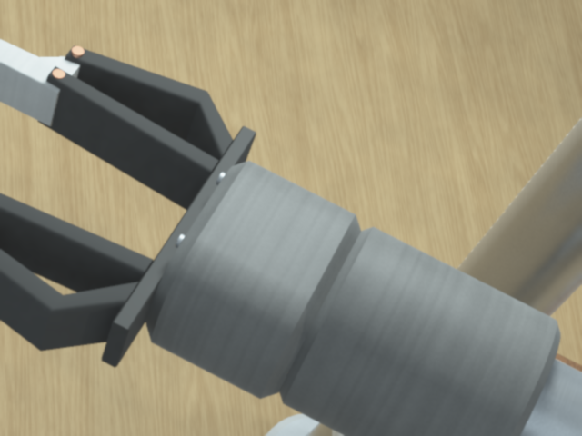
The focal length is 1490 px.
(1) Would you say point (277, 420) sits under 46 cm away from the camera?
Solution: no
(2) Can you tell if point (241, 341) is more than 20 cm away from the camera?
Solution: yes
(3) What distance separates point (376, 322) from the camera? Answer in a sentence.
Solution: As far as I can tell, point (376, 322) is 48.5 cm from the camera.
